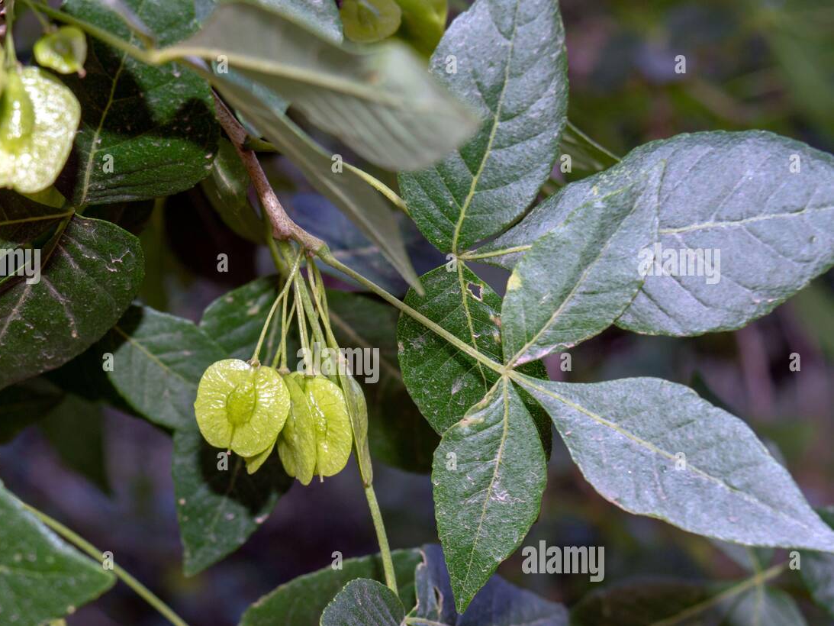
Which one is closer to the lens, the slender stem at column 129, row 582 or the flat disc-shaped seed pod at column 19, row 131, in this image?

flat disc-shaped seed pod

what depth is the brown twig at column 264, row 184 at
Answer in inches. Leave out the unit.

9.6

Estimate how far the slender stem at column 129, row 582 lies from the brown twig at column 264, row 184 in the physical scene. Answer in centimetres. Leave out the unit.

8.7

